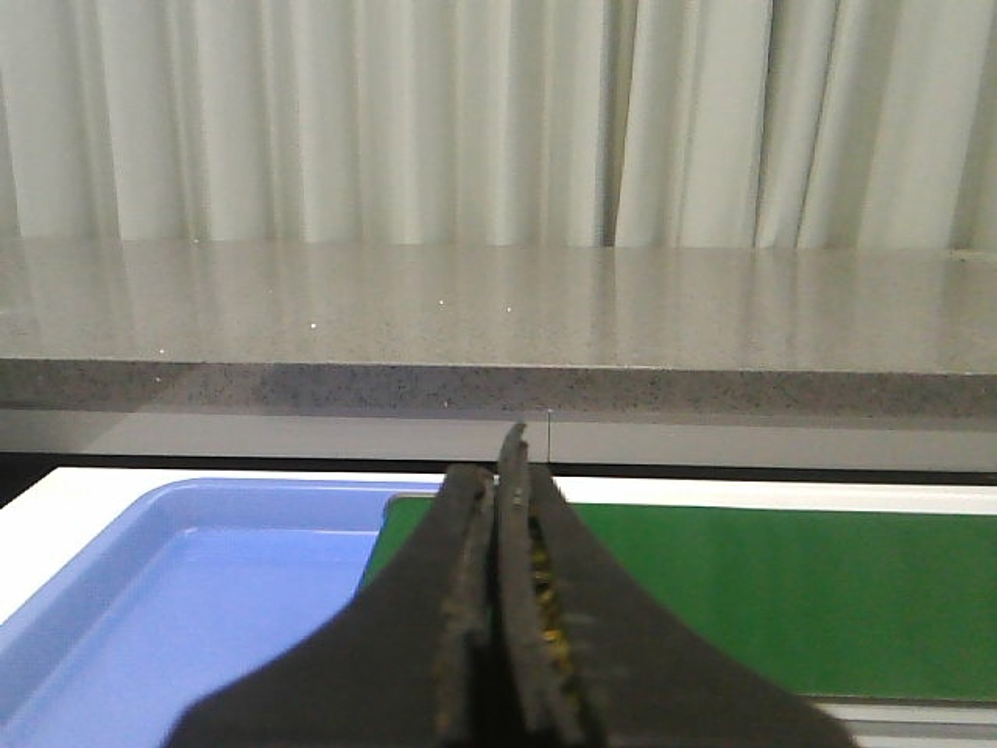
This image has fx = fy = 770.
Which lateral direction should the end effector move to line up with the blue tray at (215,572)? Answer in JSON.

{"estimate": "left"}

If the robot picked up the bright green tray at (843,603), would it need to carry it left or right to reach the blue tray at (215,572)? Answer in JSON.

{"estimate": "left"}

